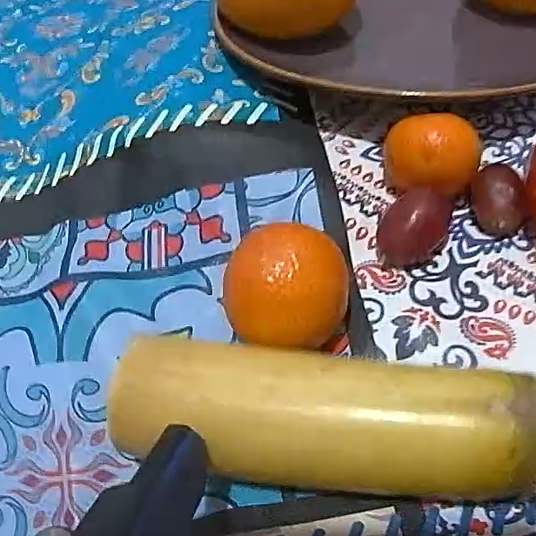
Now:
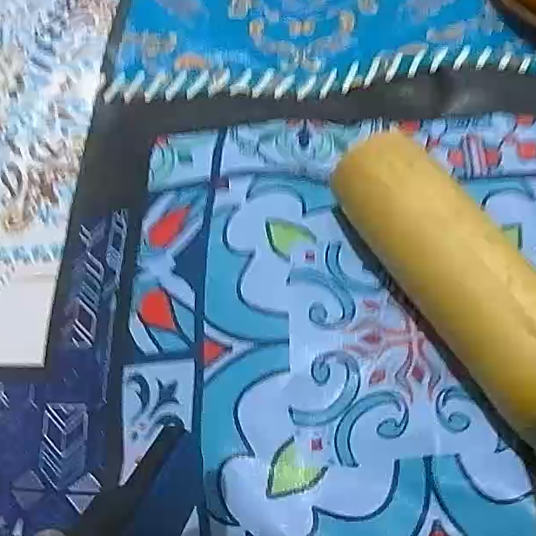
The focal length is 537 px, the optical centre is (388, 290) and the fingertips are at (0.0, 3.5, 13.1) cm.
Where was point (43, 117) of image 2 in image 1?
out of view
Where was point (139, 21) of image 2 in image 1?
out of view
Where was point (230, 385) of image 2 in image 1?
out of view
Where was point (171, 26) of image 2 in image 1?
out of view
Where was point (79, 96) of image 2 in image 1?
out of view
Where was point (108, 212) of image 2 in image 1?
out of view
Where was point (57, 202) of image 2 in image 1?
out of view
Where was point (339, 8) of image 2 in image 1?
[66, 84]
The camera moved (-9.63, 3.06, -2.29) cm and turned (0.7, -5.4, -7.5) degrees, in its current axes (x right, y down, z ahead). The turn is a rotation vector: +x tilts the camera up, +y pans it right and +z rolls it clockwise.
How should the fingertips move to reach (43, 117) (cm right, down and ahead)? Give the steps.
In image 1: out of view, so can't triangulate
Depth by eye: about 19.9 cm
Right of the camera: about -15.8 cm
Down from the camera: about -7.9 cm
From the fingertips = (right, down, depth) - fingertips = (-15.8, -7.9, 19.9) - (0.0, 3.5, 13.1) = (-15.8, -11.4, 6.8) cm
If I closed now, would that point be between the fingertips? no
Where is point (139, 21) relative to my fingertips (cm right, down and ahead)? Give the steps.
In image 1: out of view, so can't triangulate
Depth by eye: about 21.8 cm
Right of the camera: about -12.2 cm
Down from the camera: about -13.2 cm
From the fingertips = (right, down, depth) - fingertips = (-12.2, -13.2, 21.8) - (0.0, 3.5, 13.1) = (-12.2, -16.7, 8.7) cm
If I closed now, would that point be between the fingertips? no
